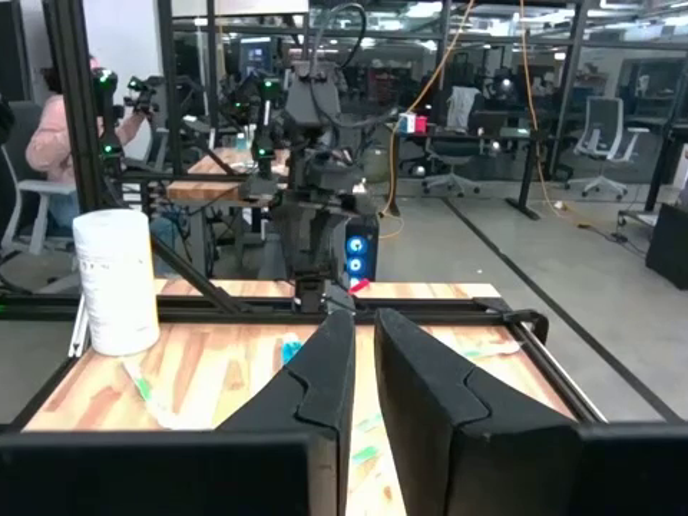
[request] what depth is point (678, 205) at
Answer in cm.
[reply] I'd estimate 309 cm.
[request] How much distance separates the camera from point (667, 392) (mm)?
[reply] 1960 mm from the camera.
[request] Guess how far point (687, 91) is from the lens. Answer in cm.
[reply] About 404 cm.
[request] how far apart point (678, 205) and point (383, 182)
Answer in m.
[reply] Best guess: 2.41 m.
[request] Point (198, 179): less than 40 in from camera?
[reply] no
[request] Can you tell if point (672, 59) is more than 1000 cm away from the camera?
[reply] no
